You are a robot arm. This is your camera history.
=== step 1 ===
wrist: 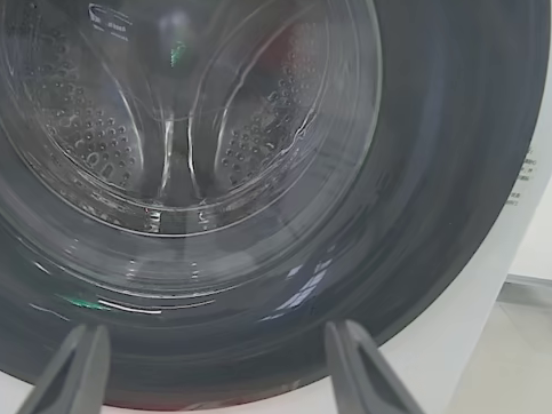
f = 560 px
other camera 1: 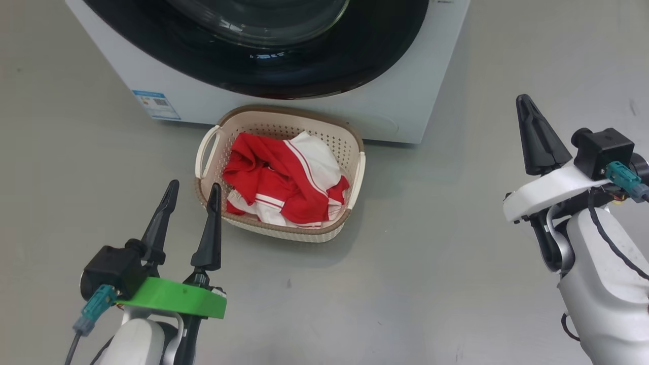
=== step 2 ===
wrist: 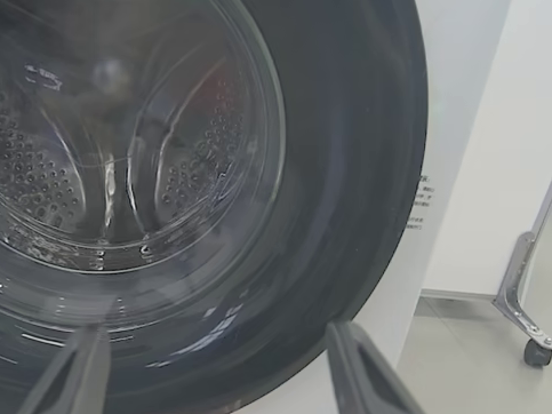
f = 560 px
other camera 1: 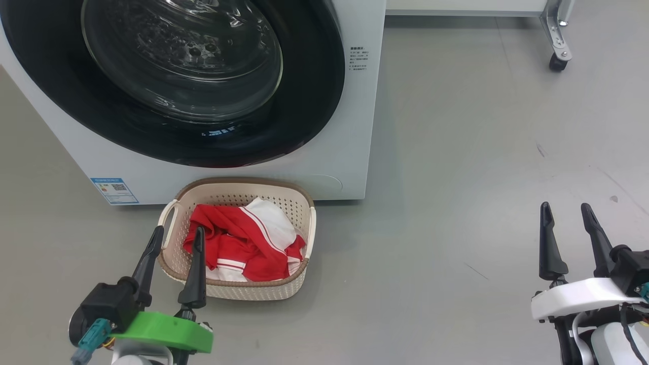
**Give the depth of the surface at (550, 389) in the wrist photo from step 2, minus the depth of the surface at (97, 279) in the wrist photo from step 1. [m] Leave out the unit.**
0.635

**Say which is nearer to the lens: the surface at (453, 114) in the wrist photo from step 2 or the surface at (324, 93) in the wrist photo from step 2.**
surface at (324, 93) in the wrist photo from step 2

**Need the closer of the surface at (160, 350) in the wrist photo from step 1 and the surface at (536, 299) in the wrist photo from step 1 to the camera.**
surface at (160, 350) in the wrist photo from step 1

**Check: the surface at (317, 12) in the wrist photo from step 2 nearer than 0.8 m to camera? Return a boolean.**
True

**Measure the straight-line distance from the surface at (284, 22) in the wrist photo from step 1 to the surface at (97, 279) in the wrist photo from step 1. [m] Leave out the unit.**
0.237

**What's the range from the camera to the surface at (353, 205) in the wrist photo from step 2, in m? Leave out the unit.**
0.402

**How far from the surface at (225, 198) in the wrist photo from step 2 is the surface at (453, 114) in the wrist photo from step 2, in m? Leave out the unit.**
0.186

